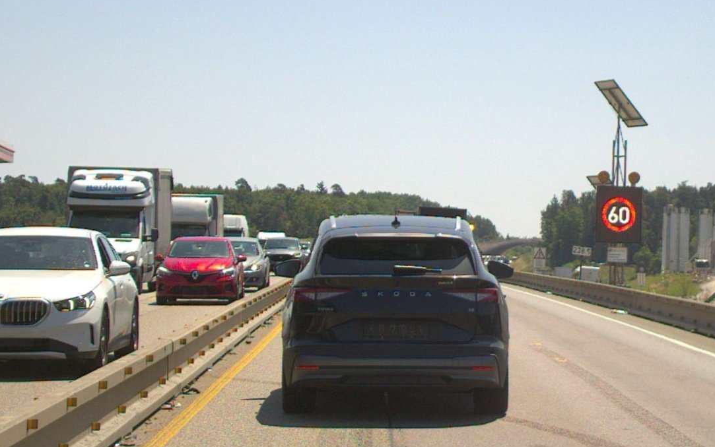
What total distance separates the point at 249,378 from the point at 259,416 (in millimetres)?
4680

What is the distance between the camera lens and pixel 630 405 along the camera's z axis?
19510mm

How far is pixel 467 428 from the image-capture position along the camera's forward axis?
17138 mm

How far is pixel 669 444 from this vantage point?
53.0 ft

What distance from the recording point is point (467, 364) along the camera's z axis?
658 inches

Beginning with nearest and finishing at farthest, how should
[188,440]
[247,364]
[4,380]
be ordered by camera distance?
[188,440]
[4,380]
[247,364]

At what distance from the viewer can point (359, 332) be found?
663 inches

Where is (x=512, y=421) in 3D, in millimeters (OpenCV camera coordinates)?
(1199, 1526, 17474)

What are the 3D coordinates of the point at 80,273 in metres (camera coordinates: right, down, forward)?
(-2.92, 0.52, 23.93)

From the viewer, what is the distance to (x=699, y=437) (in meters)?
16.7

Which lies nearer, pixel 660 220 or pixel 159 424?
pixel 159 424

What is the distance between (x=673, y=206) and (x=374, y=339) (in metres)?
50.0

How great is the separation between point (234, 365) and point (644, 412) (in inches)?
277

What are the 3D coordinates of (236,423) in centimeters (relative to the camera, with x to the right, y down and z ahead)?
(-94, 154, 1753)

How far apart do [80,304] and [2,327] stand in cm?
80

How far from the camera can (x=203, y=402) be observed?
19774mm

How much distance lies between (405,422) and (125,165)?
136ft

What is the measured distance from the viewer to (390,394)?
16.9 m

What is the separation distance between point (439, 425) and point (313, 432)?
3.87ft

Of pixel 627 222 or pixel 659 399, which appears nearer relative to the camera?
pixel 659 399

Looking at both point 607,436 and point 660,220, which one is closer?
point 607,436

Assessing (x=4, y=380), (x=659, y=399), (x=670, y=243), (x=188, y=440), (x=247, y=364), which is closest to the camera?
(x=188, y=440)

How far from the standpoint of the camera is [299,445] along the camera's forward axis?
1579 cm
